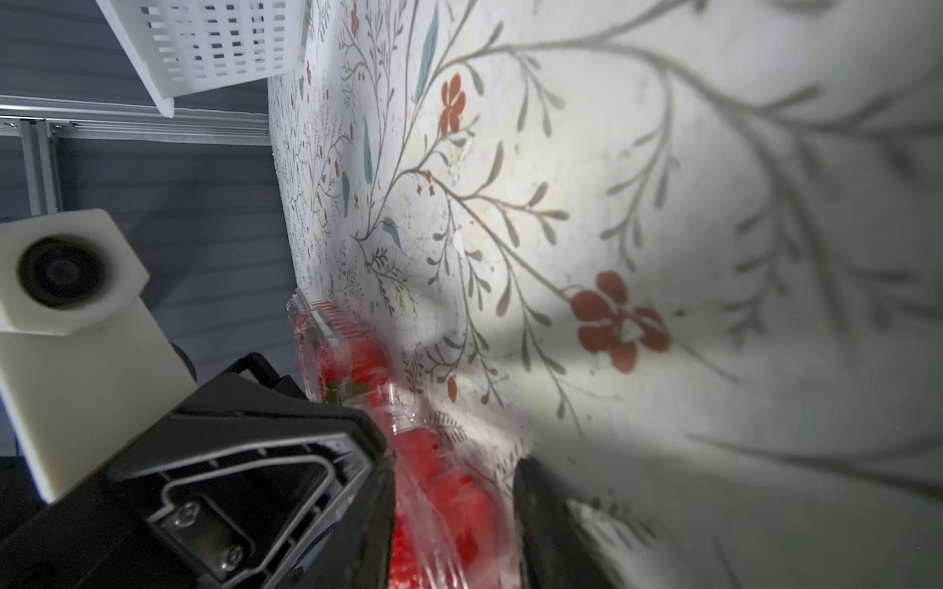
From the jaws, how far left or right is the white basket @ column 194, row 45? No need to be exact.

left: 0.18 m

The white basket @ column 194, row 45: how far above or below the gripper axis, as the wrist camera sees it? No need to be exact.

up: 0.13 m

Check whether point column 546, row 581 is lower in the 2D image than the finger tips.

yes

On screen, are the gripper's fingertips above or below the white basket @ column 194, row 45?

below

